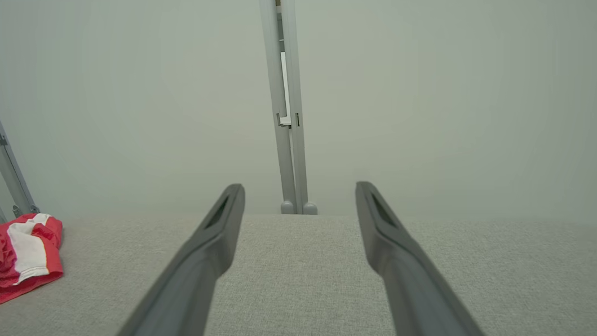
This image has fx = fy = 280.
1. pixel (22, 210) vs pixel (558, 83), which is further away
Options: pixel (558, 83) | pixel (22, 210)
pixel (22, 210)
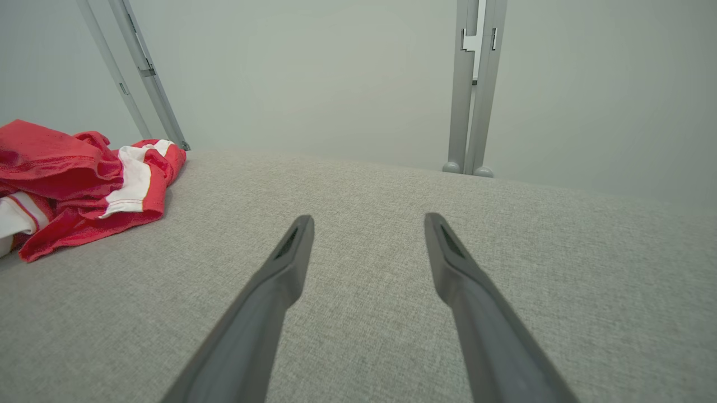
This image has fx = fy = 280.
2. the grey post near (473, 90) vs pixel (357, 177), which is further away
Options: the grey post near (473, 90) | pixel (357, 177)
the grey post near (473, 90)
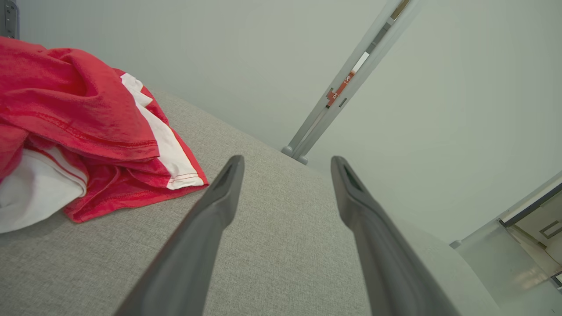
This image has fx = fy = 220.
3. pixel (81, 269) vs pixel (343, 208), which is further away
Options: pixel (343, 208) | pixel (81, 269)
pixel (81, 269)
